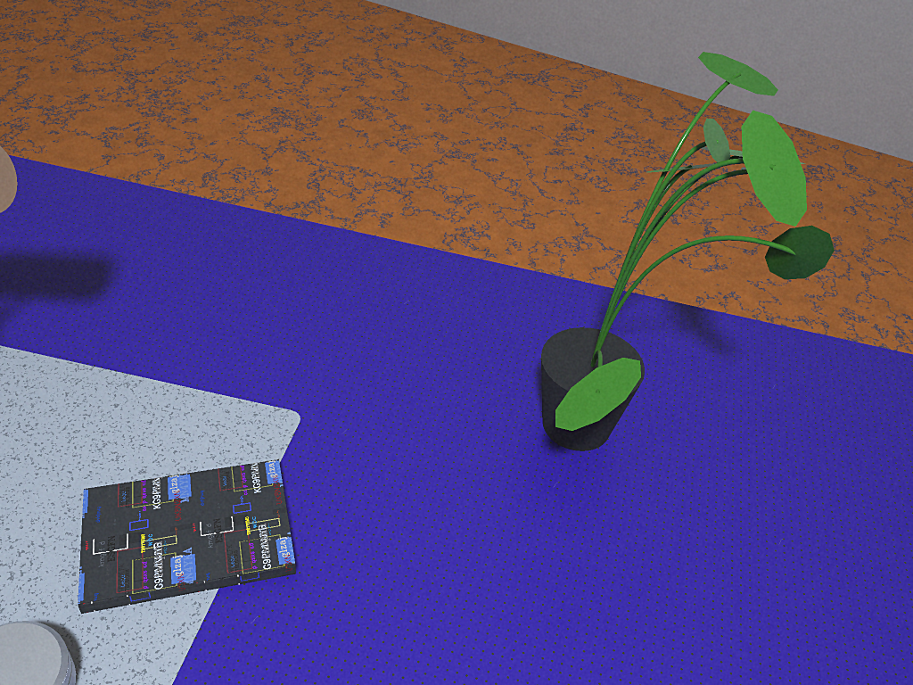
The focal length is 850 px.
deeper object, the spot at 791,156 vs the book at 183,535	The book at 183,535.
the spot at 278,70 depth (from camera)	328 cm.
the spot at 281,196 distance from lens	265 cm.
the book at 183,535–the spot at 278,70 distance	286 cm.
viewer distance to the spot at 20,401	85 cm.
measured depth of the spot at 169,509	76 cm.
